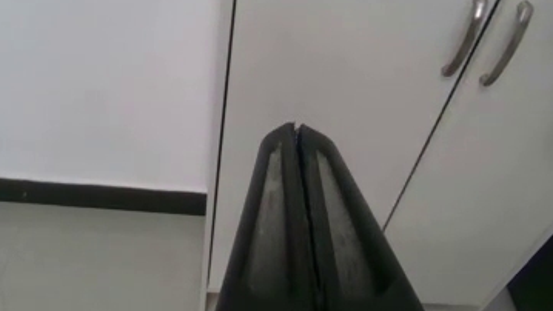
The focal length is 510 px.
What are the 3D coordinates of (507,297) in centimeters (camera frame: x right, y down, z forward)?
(48.0, 29.7, 106.5)

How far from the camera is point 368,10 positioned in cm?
45.9

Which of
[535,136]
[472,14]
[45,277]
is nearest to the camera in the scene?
[472,14]

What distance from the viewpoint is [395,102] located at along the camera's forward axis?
54.4 cm

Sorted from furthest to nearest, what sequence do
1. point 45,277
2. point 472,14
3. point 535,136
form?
point 45,277 > point 535,136 > point 472,14

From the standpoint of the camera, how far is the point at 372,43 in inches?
19.12

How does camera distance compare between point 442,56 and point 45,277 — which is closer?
point 442,56

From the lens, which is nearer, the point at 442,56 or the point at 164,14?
the point at 442,56

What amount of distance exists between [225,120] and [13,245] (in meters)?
0.669

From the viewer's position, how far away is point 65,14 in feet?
2.462

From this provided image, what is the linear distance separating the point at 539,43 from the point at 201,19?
0.465m

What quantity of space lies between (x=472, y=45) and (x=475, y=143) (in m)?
0.157

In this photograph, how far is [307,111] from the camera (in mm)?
539

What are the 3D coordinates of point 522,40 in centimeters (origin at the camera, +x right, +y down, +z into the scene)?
(24.0, -11.2, 50.2)

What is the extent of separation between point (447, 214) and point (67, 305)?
0.680m

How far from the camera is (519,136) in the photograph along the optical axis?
23.55 inches

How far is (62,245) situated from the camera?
0.982 meters

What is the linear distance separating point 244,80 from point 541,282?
0.787m

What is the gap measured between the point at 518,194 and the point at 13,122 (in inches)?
32.66

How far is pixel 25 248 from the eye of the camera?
3.167 feet

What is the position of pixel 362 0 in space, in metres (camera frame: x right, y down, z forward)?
(0.076, -0.137, 0.452)

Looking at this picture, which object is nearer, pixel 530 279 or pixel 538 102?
pixel 538 102

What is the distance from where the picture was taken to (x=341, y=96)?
52.8cm
